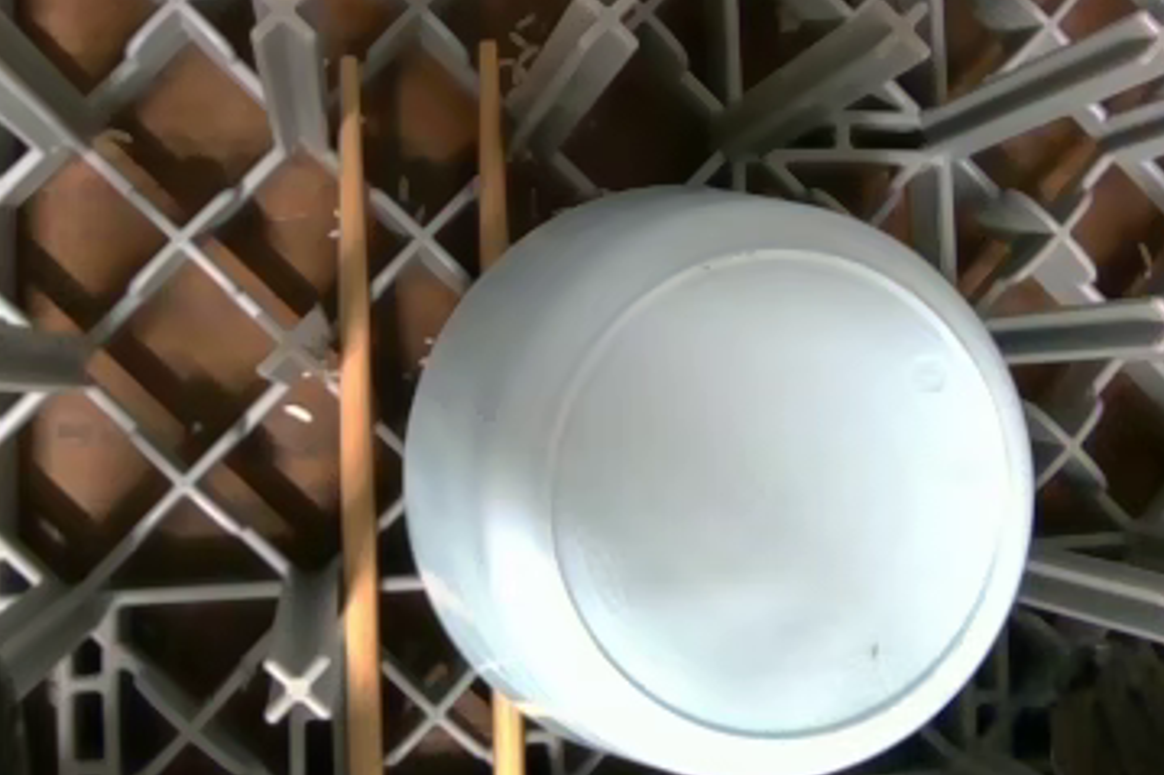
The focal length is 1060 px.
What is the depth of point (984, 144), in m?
0.255
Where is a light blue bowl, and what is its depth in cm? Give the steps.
Position in the image: (721, 478)
Endpoints: (662, 768), (775, 202)
Size in pixels = √((775 − 662)² + (768 − 202)²) = 577 px
Physical size ≈ 9.6 cm
Distance = focal length × physical size / size in pixels = 1060 × 9.6 / 577 = 17.6 cm
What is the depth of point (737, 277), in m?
0.174
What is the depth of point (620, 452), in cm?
17.0
